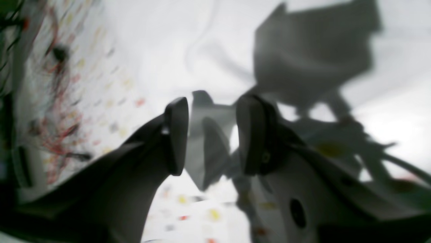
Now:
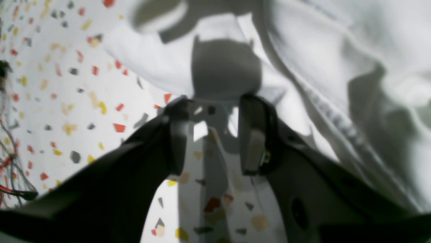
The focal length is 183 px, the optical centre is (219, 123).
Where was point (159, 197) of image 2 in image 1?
hidden
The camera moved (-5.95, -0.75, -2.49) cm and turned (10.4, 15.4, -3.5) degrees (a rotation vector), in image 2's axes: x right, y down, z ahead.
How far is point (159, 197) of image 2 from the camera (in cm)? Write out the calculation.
In image 1: hidden, so can't triangulate
Depth by eye ≈ 15.8 cm
